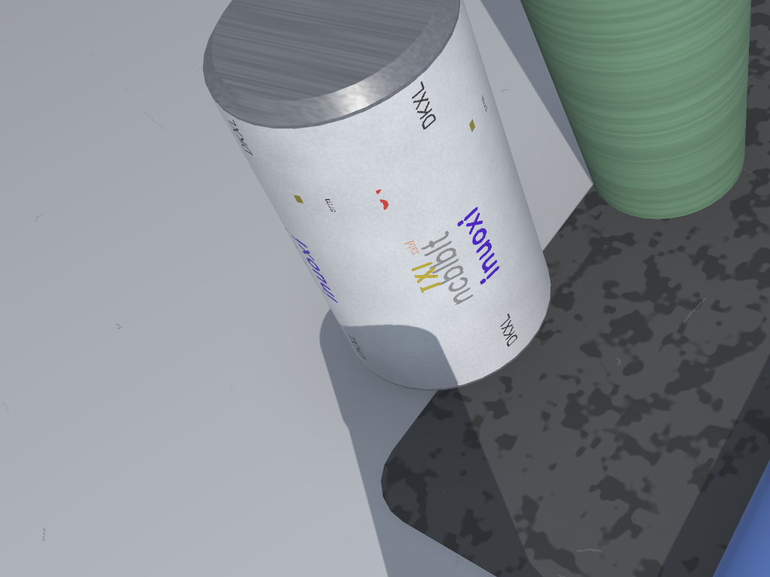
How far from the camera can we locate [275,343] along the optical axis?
0.39m

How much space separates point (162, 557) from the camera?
35.6 cm

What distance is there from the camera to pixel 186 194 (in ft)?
1.48

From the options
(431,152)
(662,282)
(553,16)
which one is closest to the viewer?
(431,152)

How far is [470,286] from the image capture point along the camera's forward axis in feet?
1.06

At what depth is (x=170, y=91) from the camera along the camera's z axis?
19.41 inches

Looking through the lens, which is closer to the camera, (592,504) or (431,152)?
(431,152)

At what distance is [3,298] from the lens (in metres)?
0.45

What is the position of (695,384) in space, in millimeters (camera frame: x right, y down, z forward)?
(88, 27, 337)

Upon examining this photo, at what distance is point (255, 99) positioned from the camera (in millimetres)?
277

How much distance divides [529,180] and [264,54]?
5.61 inches

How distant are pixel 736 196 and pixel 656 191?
0.03m

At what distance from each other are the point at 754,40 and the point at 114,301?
242 millimetres

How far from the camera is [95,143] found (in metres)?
0.49

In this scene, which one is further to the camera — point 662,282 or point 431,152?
point 662,282

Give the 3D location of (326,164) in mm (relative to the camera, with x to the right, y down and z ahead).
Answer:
(-14, -29, 282)

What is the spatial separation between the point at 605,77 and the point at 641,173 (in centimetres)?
4.4

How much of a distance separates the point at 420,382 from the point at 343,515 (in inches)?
1.77

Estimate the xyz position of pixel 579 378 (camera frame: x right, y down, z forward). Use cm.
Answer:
(5.7, 2.6, 35.0)

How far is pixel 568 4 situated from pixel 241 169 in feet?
0.59

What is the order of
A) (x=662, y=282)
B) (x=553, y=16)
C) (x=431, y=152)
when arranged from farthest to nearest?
1. (x=662, y=282)
2. (x=553, y=16)
3. (x=431, y=152)

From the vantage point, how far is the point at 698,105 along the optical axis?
1.098 feet

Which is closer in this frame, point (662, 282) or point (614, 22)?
point (614, 22)
